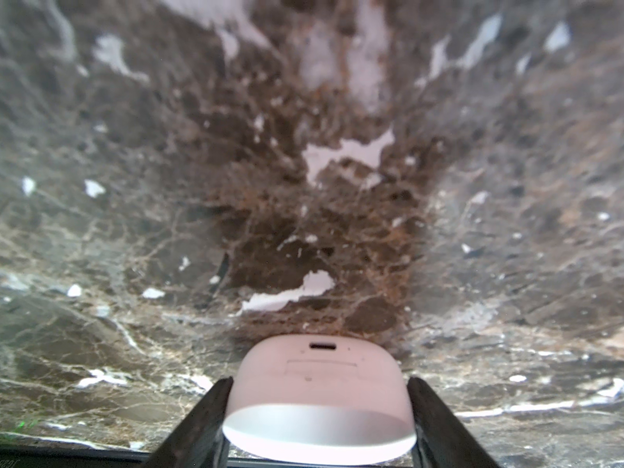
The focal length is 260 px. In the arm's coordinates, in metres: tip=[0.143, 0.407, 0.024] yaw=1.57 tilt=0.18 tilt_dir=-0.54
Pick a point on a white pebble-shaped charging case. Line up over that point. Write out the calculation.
White pebble-shaped charging case: pixel (319, 406)
Going straight down, the gripper lands at: (314, 392)
Error right in the picture: about 0.003 m
Error up in the picture: about 0.022 m, ignoring height (the point only appears below the landing spot because of the viewpoint)
Picture right, in the arm's axes = (cos(yaw), sin(yaw)) = (cos(1.57), sin(1.57)) = (0.001, 1.000)
Picture up, in the arm's axes = (-sin(yaw), cos(yaw)) = (-1.000, 0.001)
Move = error right * picture right + error up * picture up = 0.003 * (0.001, 1.000) + 0.022 * (-1.000, 0.001) = (-0.022, 0.003) m
Target = tip + move = (0.143, 0.407) + (-0.022, 0.003) = (0.121, 0.410) m
Length of the move = sqrt((-0.022)^2 + 0.003^2) = 0.022 m
Lined up to begin with (within 0.02 m)? 0.022 >= 0.02, so no
